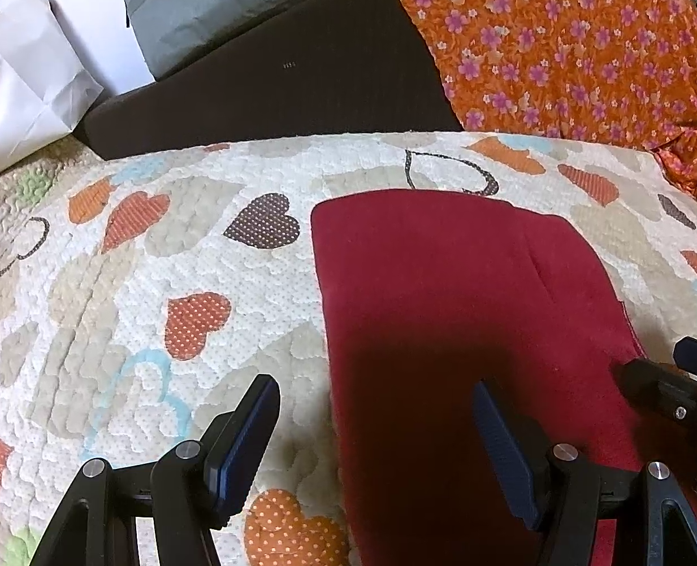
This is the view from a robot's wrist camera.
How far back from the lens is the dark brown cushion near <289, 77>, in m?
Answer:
0.423m.
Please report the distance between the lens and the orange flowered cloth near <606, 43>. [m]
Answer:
0.330m.
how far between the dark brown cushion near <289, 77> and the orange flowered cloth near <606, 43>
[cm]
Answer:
49.4cm.
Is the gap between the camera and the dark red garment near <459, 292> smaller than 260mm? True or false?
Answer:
True.
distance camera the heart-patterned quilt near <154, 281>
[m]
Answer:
0.273m.
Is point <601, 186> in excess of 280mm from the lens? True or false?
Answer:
True.
